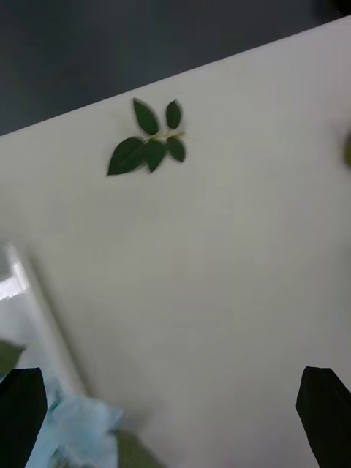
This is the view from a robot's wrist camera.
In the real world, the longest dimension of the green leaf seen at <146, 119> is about 6.0 centimeters.
